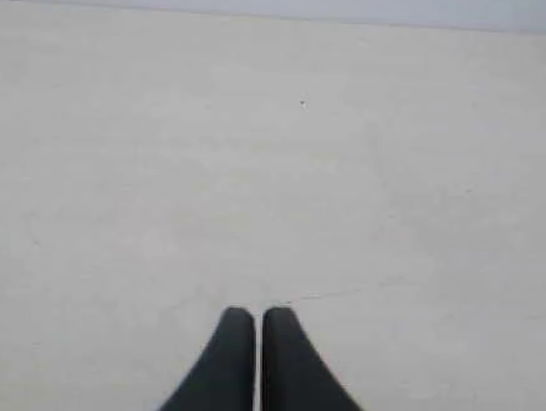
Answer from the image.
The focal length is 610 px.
the point at [121, 229] depth - 36.7 cm
the point at [320, 151] depth - 45.4 cm
the point at [532, 118] depth - 52.3 cm
the point at [484, 361] depth - 31.5 cm
the point at [4, 35] depth - 56.1 cm
the point at [81, 86] depth - 49.9 cm
